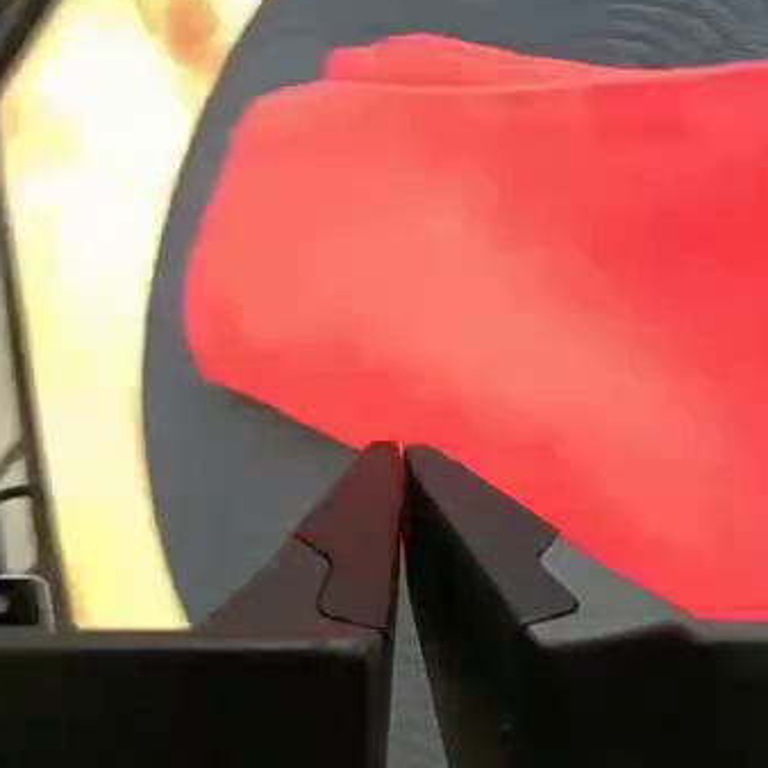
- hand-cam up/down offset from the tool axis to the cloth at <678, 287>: up: 1.0 centimetres
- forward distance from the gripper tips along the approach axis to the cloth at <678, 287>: 7.4 centimetres
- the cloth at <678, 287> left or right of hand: right
